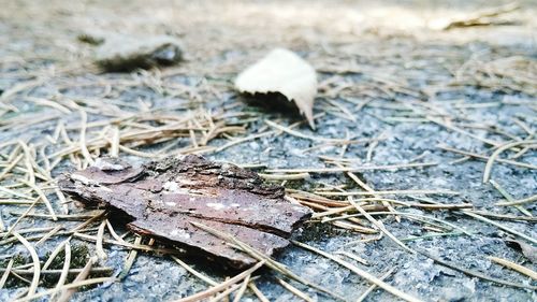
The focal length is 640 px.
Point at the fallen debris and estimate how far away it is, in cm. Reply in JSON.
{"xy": [192, 202], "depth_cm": 18.6}
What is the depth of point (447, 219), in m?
0.192
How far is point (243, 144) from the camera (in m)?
0.235
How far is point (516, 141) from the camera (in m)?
0.236
